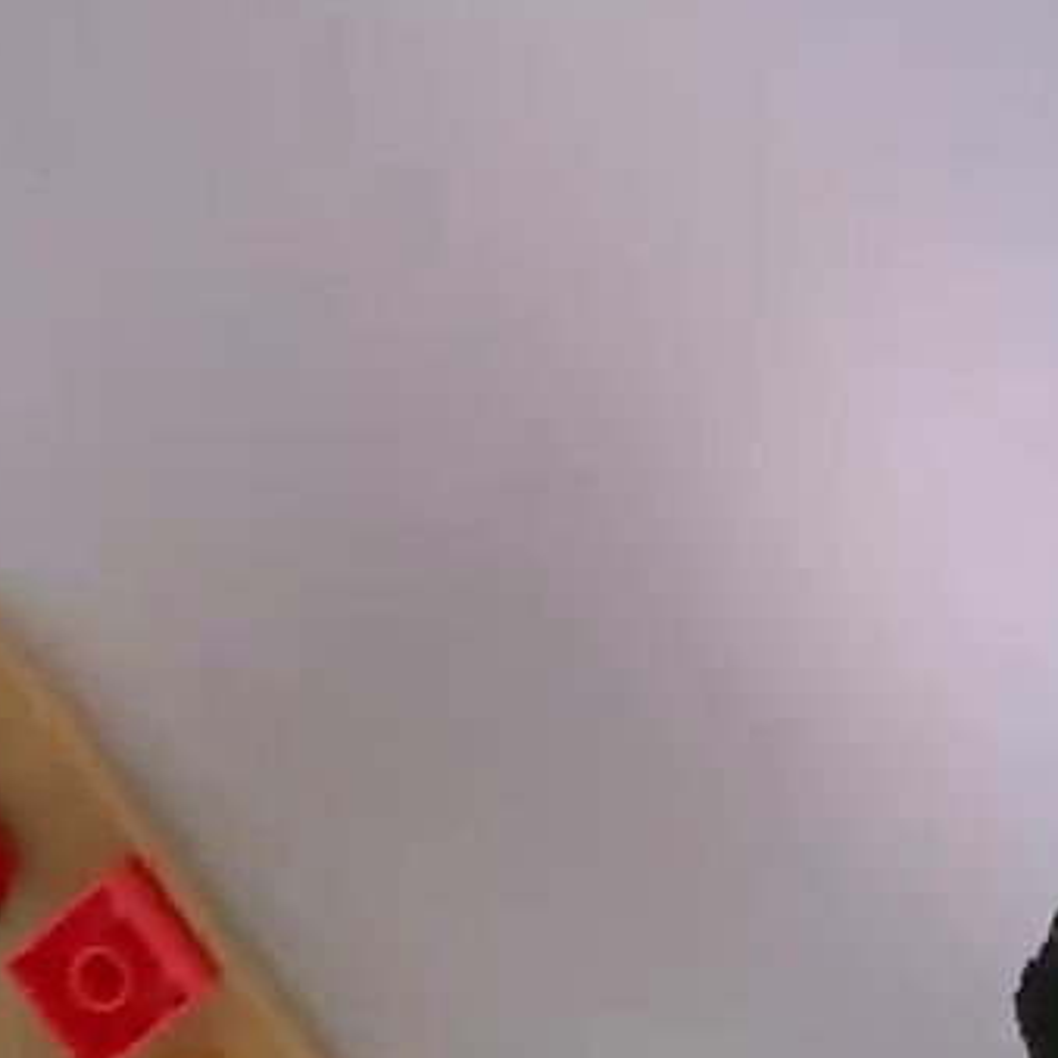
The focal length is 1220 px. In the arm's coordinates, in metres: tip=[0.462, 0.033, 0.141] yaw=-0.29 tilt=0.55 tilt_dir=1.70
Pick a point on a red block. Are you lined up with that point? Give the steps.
Red block: at (110, 972)
Spot straight below the gripper: (622, 726)
Gap right in the picture ≈ -0.106 m
Gap up in the picture ≈ -0.051 m
Picture right, in the arm's axes = (cos(yaw), sin(yaw)) = (cos(-0.29), sin(-0.29)) = (0.958, -0.286)
Picture up, in the arm's axes = (-sin(yaw), cos(yaw)) = (0.286, 0.958)
Move = gap right × picture right + gap up × picture up = -0.106 × (0.958, -0.286) + (-0.051) × (0.286, 0.958) = (-0.116, -0.019) m
New position = tip + move = (0.462, 0.033) + (-0.116, -0.019) = (0.346, 0.014) m
Distance to move = √((-0.116)² + (-0.019)²) = 0.118 m
Lined up (within 0.02 m)? 0.118 ≥ 0.02, so no
